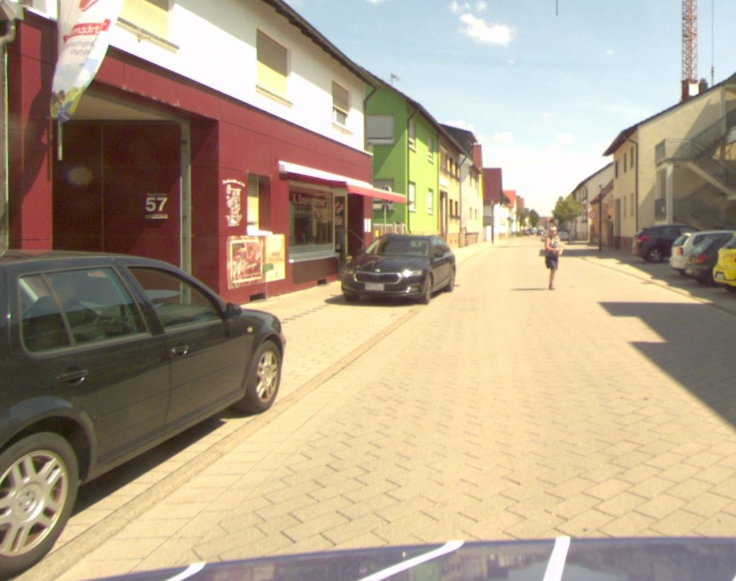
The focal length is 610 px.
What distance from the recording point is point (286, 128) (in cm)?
1496

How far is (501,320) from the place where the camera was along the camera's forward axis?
11.2 metres

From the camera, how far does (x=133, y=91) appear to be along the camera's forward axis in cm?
1016

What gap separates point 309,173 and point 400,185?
12048mm

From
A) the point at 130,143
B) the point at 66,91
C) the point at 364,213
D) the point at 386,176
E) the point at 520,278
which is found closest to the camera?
the point at 66,91

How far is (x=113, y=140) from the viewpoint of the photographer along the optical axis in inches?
498

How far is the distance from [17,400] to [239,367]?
6.61ft

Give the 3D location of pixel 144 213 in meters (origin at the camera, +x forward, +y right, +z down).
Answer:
(12.70, -3.70, -1.44)

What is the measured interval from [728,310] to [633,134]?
24.4 meters

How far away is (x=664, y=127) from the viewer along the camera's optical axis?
30.0 metres

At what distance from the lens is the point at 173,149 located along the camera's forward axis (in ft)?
40.6

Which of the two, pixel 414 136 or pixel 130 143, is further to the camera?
pixel 414 136

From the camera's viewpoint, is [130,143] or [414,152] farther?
[414,152]

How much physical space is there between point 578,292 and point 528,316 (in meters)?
4.97

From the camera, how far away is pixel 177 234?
12.6 metres

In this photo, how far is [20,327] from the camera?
146 inches

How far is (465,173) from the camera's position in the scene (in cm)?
5125

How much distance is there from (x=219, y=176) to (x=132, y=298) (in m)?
8.61

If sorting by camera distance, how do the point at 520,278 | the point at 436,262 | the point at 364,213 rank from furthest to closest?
1. the point at 364,213
2. the point at 520,278
3. the point at 436,262

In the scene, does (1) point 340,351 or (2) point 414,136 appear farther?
(2) point 414,136

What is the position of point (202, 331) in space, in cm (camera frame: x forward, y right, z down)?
(527, -112, 28)

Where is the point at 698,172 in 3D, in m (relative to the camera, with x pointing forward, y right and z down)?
(27.81, 16.81, -5.98)

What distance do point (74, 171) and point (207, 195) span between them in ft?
7.66
